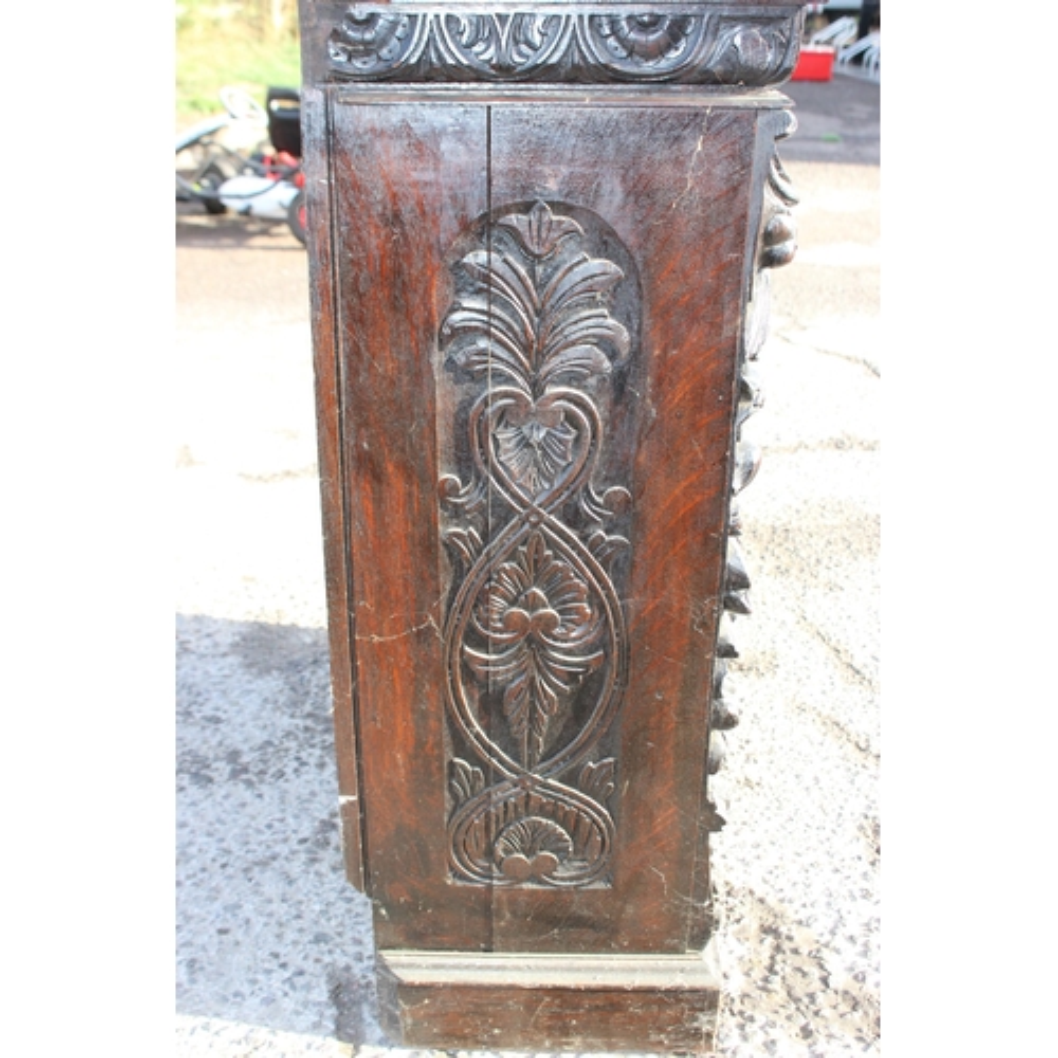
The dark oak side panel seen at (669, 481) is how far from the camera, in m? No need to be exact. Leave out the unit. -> 1.72
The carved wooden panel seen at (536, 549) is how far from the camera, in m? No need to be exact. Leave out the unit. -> 1.75
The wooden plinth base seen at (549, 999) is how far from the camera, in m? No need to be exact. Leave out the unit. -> 1.96
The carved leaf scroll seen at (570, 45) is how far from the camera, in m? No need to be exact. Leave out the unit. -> 1.56
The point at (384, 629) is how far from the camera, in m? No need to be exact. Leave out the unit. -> 1.79
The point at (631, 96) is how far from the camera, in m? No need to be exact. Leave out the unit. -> 1.58
